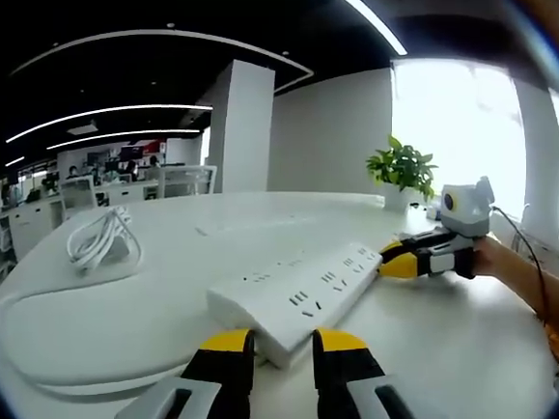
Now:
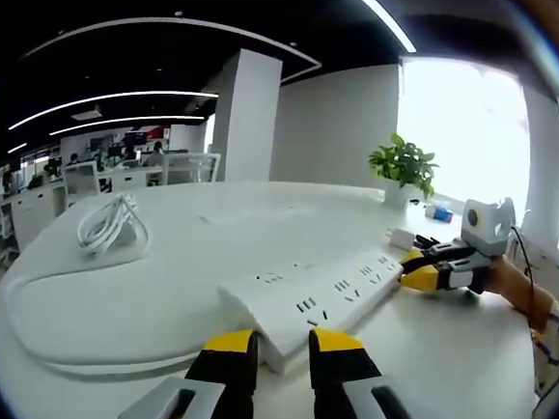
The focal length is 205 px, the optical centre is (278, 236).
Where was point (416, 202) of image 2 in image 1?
[416, 205]
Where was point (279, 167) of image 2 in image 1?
[277, 178]
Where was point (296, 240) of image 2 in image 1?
[298, 250]
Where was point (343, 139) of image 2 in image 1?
[339, 146]
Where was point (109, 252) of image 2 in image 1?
[101, 267]
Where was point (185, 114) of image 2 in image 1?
[181, 127]
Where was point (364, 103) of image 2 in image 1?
[358, 109]
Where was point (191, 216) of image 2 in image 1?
[187, 229]
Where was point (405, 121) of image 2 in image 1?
[399, 124]
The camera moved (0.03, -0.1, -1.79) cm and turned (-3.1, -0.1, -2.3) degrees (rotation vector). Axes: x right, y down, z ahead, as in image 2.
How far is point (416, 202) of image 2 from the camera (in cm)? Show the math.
Same point in image 1: (416, 205)
Lens distortion: too large to triangulate
Depth by eye: about 108.4 cm
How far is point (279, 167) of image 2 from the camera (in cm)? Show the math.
Same point in image 1: (277, 178)
Lens distortion: small
Corrected for the turn = (277, 178) rotated by (3.1, 0.1, 2.3) degrees = (280, 166)
Parallax in x = 280 - 279 = 1 px, too small to triangulate
Depth by eye: about 357.7 cm
